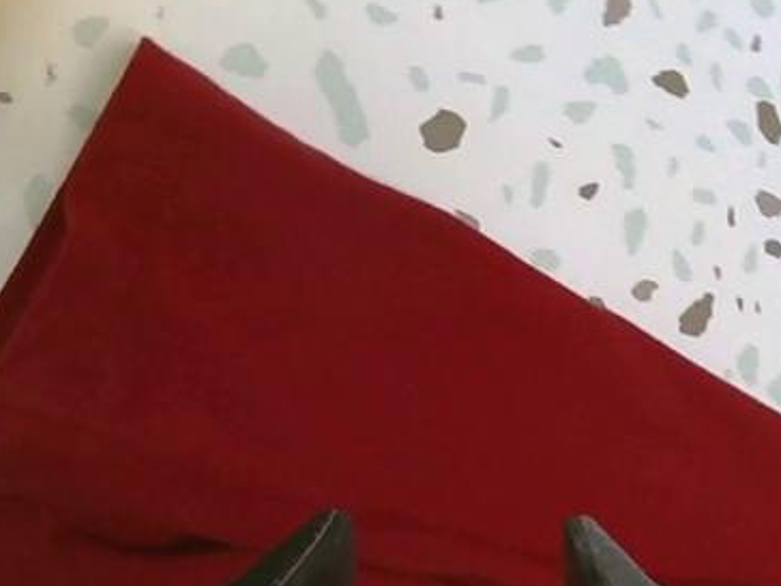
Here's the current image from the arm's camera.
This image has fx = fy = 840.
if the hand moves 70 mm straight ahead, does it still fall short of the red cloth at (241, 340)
yes
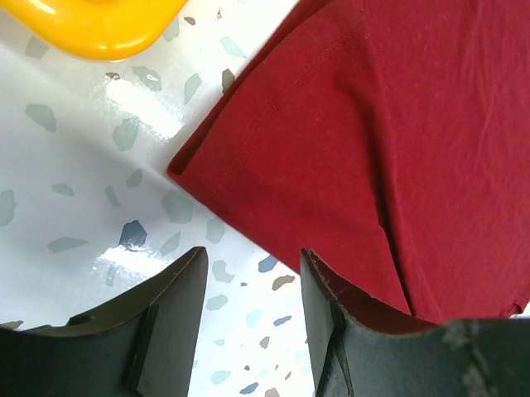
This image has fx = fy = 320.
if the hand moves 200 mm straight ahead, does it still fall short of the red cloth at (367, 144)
no
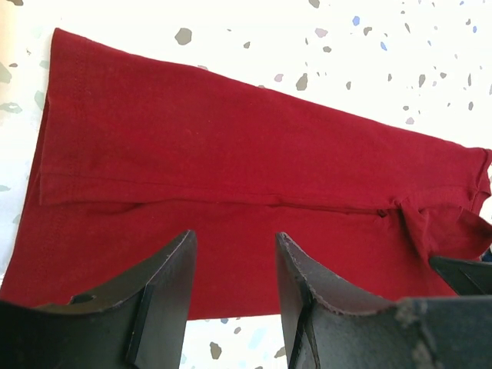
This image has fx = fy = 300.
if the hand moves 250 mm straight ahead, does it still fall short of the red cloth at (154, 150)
no
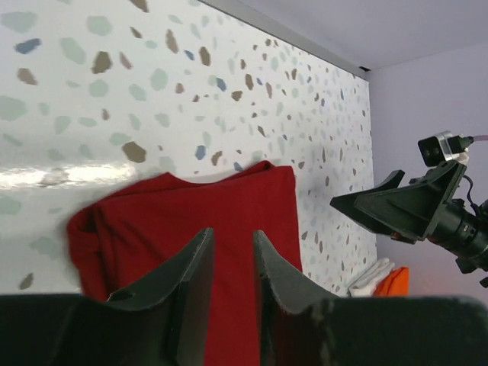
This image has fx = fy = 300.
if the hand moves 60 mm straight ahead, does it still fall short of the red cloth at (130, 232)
no
